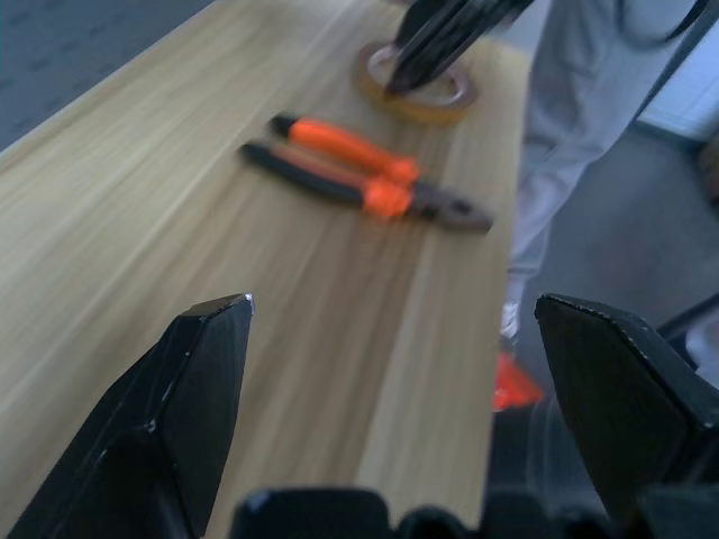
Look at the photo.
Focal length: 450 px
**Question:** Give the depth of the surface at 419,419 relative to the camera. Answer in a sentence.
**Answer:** The distance between the lens and the surface at 419,419 is 20.4cm.

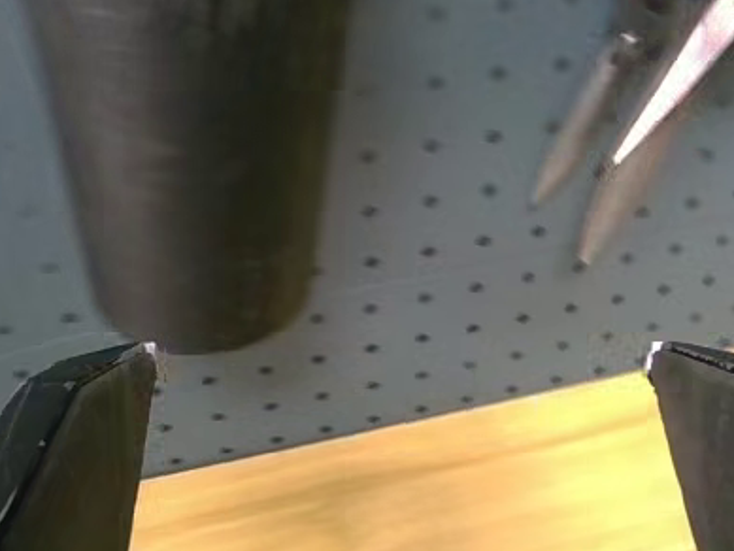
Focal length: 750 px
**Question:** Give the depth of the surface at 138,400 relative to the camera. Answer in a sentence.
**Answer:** The distance between the lens and the surface at 138,400 is 9.7cm.

